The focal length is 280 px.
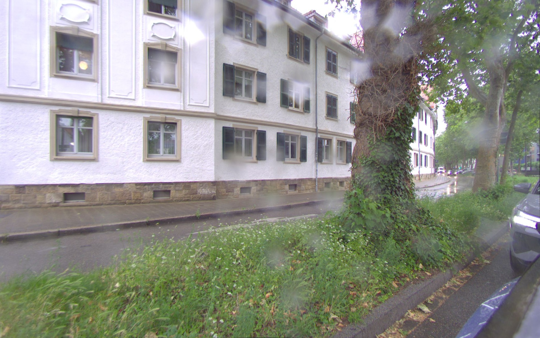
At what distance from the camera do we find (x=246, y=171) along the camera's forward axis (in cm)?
1415

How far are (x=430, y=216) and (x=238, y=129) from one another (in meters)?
9.63

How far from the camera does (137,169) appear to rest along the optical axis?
37.8 ft

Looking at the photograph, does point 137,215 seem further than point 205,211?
No

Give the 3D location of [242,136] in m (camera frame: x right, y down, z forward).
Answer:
(-1.24, -1.44, 14.22)

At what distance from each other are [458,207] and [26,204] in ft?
45.3

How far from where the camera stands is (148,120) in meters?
11.7

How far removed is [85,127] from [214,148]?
511cm

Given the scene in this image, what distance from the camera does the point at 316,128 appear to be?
17619 mm

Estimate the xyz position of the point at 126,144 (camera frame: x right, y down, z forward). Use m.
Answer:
(-5.68, -0.81, 11.36)

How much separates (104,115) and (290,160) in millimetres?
9431

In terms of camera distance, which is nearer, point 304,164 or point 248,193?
point 248,193

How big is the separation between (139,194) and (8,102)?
5.33m

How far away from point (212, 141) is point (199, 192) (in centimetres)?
227

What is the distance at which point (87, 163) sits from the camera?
10.8 metres

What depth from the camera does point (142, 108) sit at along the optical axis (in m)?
11.5

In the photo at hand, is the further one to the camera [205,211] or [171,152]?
[171,152]

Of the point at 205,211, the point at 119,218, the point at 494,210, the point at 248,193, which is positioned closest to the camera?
the point at 494,210

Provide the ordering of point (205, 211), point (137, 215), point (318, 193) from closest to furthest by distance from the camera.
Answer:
point (137, 215) → point (205, 211) → point (318, 193)

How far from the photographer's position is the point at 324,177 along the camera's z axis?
18212 mm

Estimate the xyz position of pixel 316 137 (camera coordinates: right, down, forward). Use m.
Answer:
(3.17, -1.73, 17.77)

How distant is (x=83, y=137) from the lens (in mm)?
11288

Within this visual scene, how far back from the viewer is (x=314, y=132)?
1766 cm
